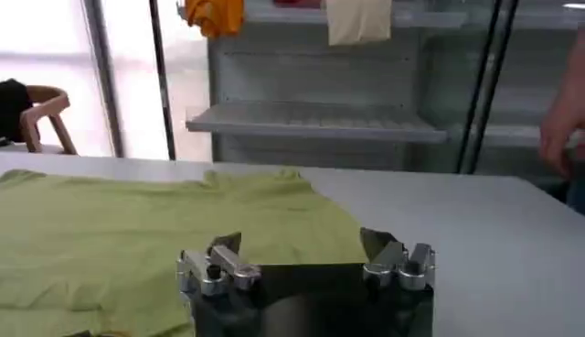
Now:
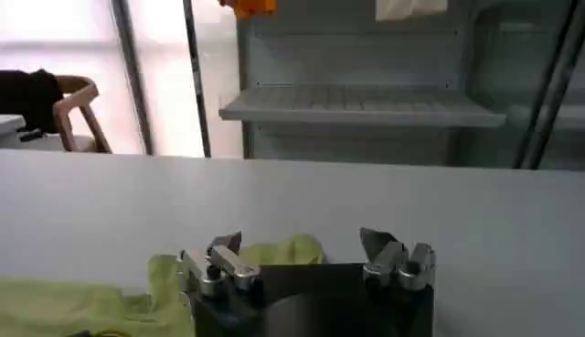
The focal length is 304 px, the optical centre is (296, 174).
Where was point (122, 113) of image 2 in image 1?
[94, 124]
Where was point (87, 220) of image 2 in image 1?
[42, 207]
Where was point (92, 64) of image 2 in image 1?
[65, 75]
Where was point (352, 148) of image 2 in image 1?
[316, 162]
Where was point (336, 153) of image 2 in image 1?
[301, 166]
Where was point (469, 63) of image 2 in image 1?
[419, 86]
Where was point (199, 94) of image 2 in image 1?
[166, 107]
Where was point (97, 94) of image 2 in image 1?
[68, 105]
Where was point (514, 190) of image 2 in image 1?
[415, 189]
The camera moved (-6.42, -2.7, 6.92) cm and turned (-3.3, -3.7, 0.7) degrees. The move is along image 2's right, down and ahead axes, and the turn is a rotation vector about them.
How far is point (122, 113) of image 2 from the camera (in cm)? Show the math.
In image 1: (94, 124)
Lens distortion: small
Without the rotation = (94, 124) rotated by (3.3, 3.7, -0.7) degrees = (119, 110)
Shift in x = 119 − 122 = -3 px, too small to triangulate
Depth ≈ 176.4 cm
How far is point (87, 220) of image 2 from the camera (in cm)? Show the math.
In image 1: (42, 207)
Lens distortion: small
Without the rotation = (42, 207) rotated by (3.3, 3.7, -0.7) degrees = (75, 191)
Shift in y = 191 − 220 = -29 px
Pixels from centre = 191 − 174 = 17 px
Depth = (focal length × move down − pixels from centre × move ahead) ÷ shift = (304 × (-2.7) − 17 × 6.92) ÷ (-29) = (-820.8 − 117.64) ÷ (-29) = -938.44 ÷ (-29) = 32.4 cm
